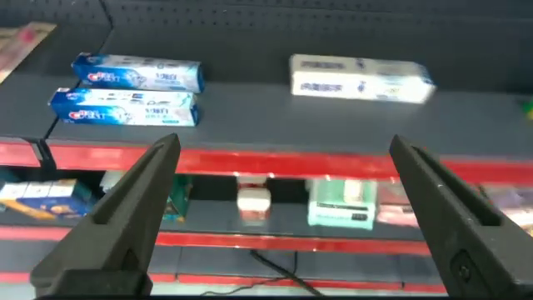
How wide does the white box at <326, 76> measure? In centimetres, please. Leave out the unit. 6.5
What's the real length of the white box at <326, 76>, longest dimension? In centimetres, please. Leave out the unit. 21.6
